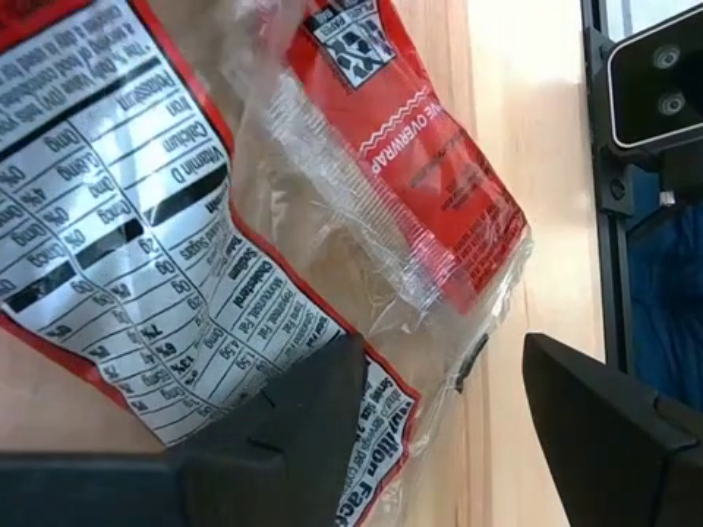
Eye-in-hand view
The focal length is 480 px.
How far is the spot at pixel (325, 97) from where the picture was taken?
[A] 92 millimeters [B] 35 millimeters [C] 56 millimeters [D] 21 millimeters
=> [A]
From this vantage point, how far off is the spot at pixel (324, 188)?
[A] 200 millimeters [B] 43 millimeters [C] 93 millimeters
=> [C]
What distance is the spot at pixel (409, 169) from the camera at?
[A] 99 millimeters [B] 149 millimeters
=> [A]
Estimate the distance from the camera to the spot at pixel (277, 381).
[A] 37 millimeters [B] 80 millimeters [C] 173 millimeters
=> [B]
Distance of the spot at pixel (409, 169) relative to the spot at pixel (325, 97)? [millimetres]
=> 22 millimeters
